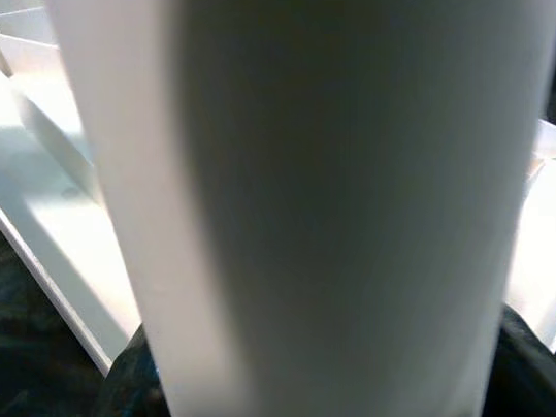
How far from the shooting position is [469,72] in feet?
0.158

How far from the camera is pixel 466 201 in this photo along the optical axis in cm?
5.3

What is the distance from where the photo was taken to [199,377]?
0.057 meters

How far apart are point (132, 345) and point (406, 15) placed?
6.0 cm

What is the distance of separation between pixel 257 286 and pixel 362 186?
1.8cm

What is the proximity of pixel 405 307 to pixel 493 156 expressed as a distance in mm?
22

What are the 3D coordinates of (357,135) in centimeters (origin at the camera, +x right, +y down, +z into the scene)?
(0.9, -0.8, 4.6)

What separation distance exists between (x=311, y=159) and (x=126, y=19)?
26 millimetres

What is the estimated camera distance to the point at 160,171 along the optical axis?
0.165 feet

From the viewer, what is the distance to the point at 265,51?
43 millimetres

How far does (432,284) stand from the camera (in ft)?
0.180

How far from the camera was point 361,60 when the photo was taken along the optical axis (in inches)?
1.71

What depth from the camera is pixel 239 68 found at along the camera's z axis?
43 mm

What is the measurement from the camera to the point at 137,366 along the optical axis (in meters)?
0.062

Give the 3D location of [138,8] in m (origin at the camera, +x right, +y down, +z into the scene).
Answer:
(-0.015, -0.022, 0.045)

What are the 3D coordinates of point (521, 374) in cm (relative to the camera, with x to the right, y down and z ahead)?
(3.6, 2.4, 6.2)
